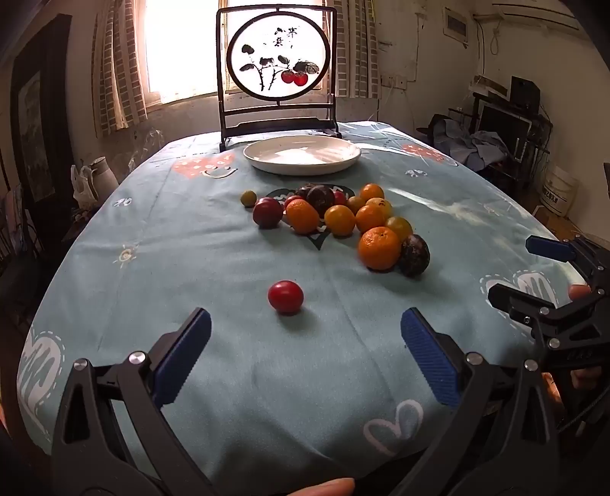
The light blue patterned cloth near (229, 248) and the surface at (384, 97) are one hundred forty-one centimetres apart.
In this image, the depth of the white plate near (302, 155) is roughly fifty-three centimetres.
Between the light blue patterned cloth near (229, 248) and the dark stand near (276, 73), the one that comes first in depth is the light blue patterned cloth.
Looking at the surface at (392, 308) and the surface at (205, 360), what sits nearer the lens is the surface at (205, 360).
From where the picture was taken, the surface at (254, 107) is about sixty centimetres away.
